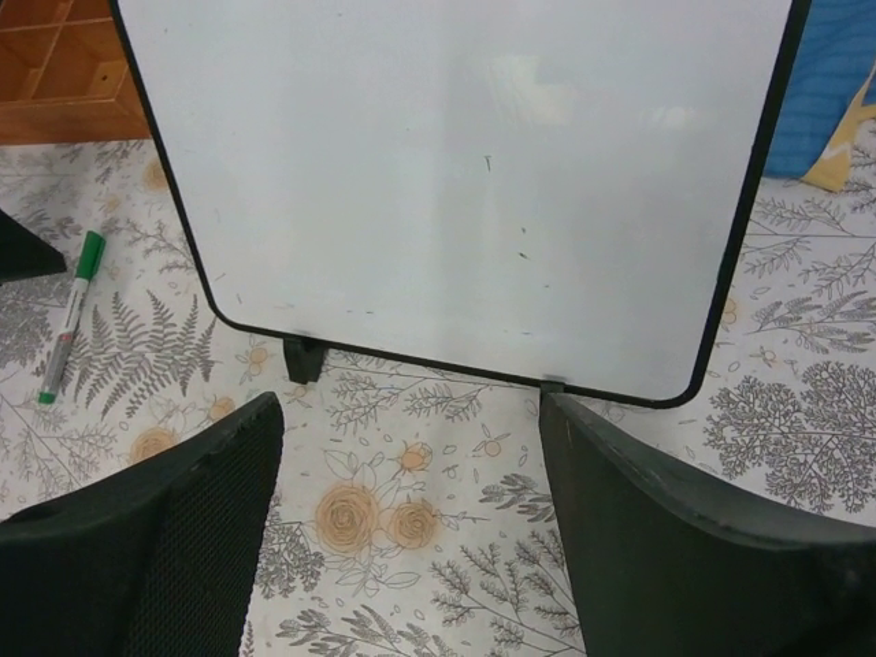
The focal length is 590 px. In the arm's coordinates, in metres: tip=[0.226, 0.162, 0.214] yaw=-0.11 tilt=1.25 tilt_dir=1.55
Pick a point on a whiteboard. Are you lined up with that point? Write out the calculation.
Whiteboard: pixel (456, 163)
Going straight down, the gripper lands at: (507, 494)
Offset right in the picture: about -0.001 m
Offset up in the picture: about 0.135 m
Picture right, in the arm's axes = (cos(yaw), sin(yaw)) = (cos(-0.11), sin(-0.11)) = (0.994, -0.110)
Picture up, in the arm's axes = (-sin(yaw), cos(yaw)) = (0.110, 0.994)
Move = offset right * picture right + offset up * picture up = -0.001 * (0.994, -0.110) + 0.135 * (0.110, 0.994) = (0.014, 0.134) m
Target = tip + move = (0.226, 0.162) + (0.014, 0.134) = (0.240, 0.296) m
Length of the move = sqrt(0.014^2 + 0.134^2) = 0.135 m
Lined up (within 0.02 m)? 0.135 >= 0.02, so no
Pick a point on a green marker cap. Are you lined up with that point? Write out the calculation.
Green marker cap: pixel (93, 240)
Going straight down, the gripper lands at: (507, 494)
Offset right in the picture: about -0.314 m
Offset up in the picture: about 0.203 m
Picture right, in the arm's axes = (cos(yaw), sin(yaw)) = (cos(-0.11), sin(-0.11)) = (0.994, -0.110)
Picture up, in the arm's axes = (-sin(yaw), cos(yaw)) = (0.110, 0.994)
Move = offset right * picture right + offset up * picture up = -0.314 * (0.994, -0.110) + 0.203 * (0.110, 0.994) = (-0.290, 0.236) m
Target = tip + move = (0.226, 0.162) + (-0.290, 0.236) = (-0.064, 0.398) m
Length of the move = sqrt((-0.290)^2 + 0.236^2) = 0.374 m
Lined up (within 0.02 m)? 0.374 >= 0.02, so no
